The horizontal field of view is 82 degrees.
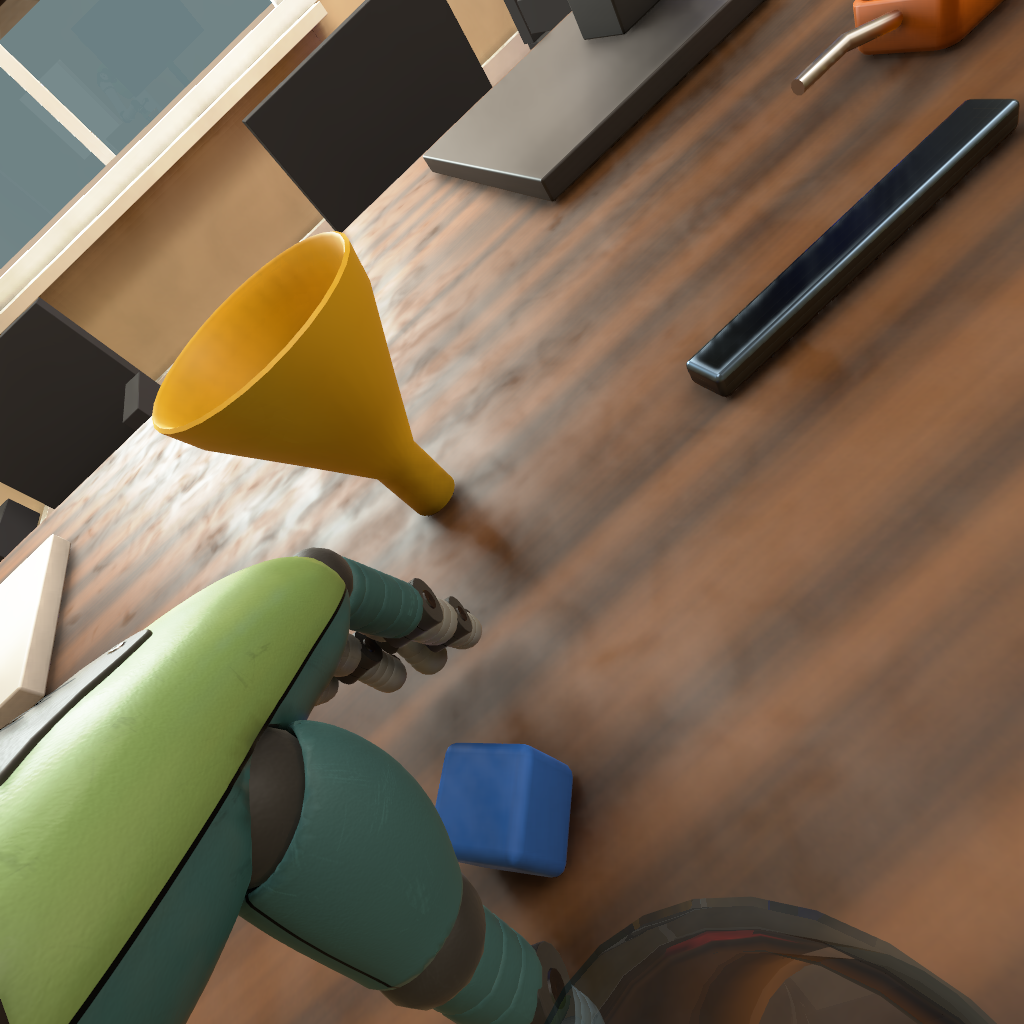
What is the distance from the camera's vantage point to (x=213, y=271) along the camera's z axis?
10.091 ft

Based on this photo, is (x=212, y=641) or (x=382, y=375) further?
(x=382, y=375)

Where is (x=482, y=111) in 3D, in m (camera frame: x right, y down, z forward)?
(-0.028, -0.374, 0.552)

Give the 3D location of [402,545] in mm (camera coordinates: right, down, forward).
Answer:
(-56, 17, 302)

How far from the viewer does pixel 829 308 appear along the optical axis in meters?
0.239

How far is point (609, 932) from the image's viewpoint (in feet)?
0.536

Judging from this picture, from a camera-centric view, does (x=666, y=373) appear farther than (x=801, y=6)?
No

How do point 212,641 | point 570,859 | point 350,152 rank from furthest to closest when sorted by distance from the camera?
point 350,152, point 570,859, point 212,641

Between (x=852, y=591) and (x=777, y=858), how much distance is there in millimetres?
78

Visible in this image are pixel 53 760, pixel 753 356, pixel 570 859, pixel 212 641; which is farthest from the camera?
pixel 753 356

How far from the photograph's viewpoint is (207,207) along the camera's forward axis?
2.926m

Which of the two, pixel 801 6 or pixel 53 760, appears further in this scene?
pixel 801 6

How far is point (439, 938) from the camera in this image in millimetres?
99

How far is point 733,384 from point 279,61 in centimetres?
346.5

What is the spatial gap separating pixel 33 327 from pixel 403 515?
166.3 centimetres

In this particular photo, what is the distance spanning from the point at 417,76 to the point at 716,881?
146.9cm

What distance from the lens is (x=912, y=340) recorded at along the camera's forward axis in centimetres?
21.2

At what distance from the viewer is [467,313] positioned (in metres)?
0.399

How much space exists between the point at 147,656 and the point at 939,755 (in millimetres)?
176

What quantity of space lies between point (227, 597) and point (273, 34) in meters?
3.481

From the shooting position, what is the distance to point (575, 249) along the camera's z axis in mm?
369

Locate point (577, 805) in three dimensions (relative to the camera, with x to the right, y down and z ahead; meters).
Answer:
(0.021, 0.093, 0.187)

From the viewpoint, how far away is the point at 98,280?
9.443 feet
